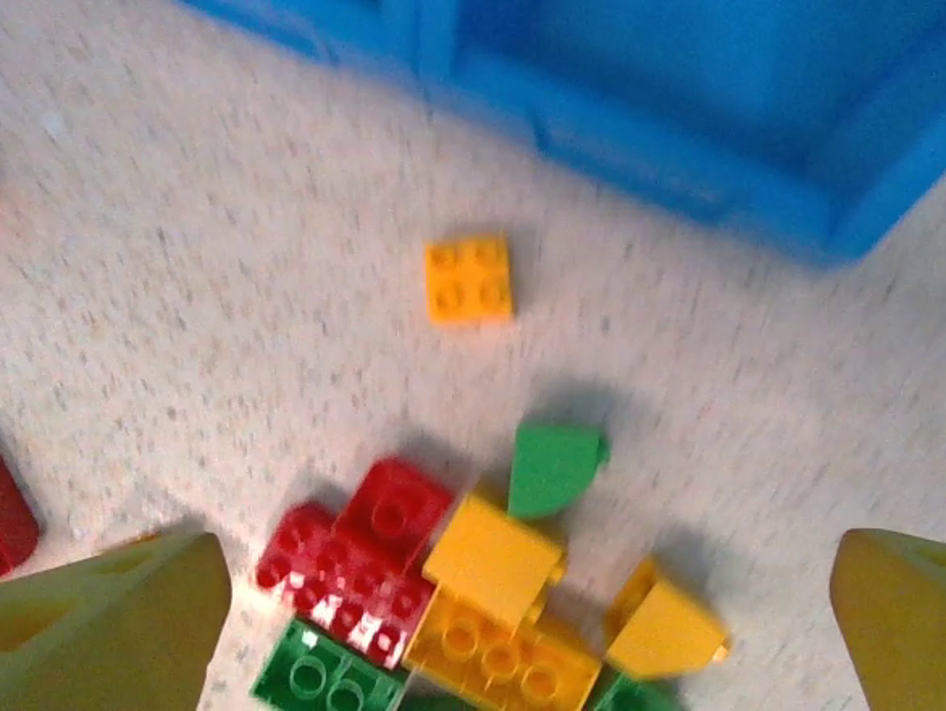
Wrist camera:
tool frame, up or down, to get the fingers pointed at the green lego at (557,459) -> Down.
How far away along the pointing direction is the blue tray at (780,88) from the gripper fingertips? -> Around 19.7 cm.
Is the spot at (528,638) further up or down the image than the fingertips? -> Down.
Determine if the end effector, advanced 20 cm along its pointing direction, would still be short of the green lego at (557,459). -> Nope.
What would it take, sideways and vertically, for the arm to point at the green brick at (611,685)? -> Right 3.1 cm; down 14.0 cm.
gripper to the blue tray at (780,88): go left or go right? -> Right.
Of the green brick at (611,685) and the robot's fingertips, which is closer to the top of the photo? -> The robot's fingertips.
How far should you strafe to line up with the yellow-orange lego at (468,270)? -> Left 2.1 cm.
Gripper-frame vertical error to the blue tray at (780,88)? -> Up 4.8 cm.
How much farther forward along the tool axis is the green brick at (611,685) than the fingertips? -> Around 7.6 cm.
